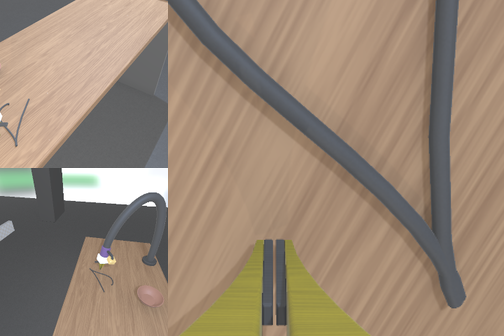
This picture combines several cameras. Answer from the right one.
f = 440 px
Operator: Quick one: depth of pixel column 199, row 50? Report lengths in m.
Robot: roughly 0.103 m
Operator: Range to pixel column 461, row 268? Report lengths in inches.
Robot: roughly 6.0 in
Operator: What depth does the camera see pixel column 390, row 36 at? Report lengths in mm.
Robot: roughly 118 mm
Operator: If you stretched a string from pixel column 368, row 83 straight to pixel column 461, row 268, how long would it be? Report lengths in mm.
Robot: roughly 70 mm
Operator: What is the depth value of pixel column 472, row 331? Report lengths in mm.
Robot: roughly 164 mm
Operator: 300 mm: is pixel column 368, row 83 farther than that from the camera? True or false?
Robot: false
